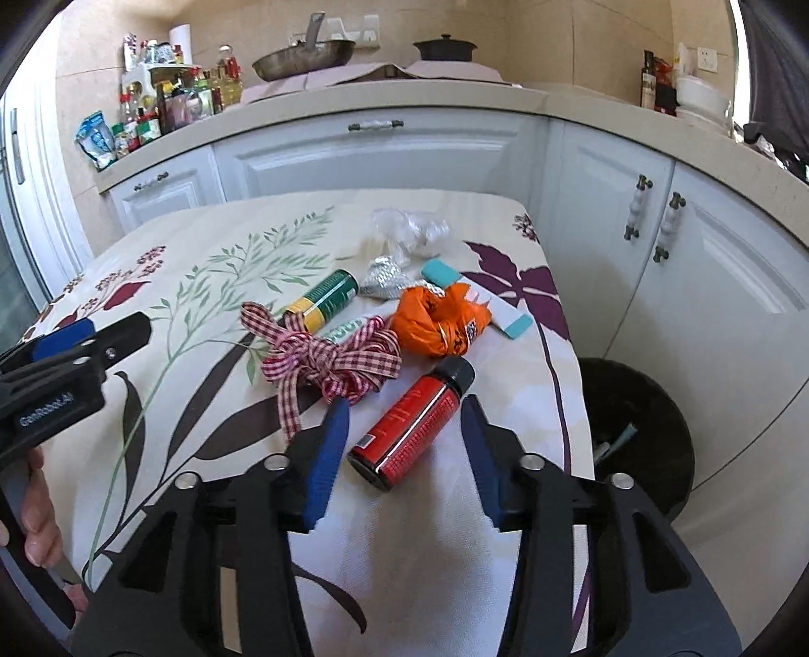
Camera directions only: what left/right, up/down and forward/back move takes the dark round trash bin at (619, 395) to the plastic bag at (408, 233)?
32.4cm to the left / 17.8cm up / 15.4cm back
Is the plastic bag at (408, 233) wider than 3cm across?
yes
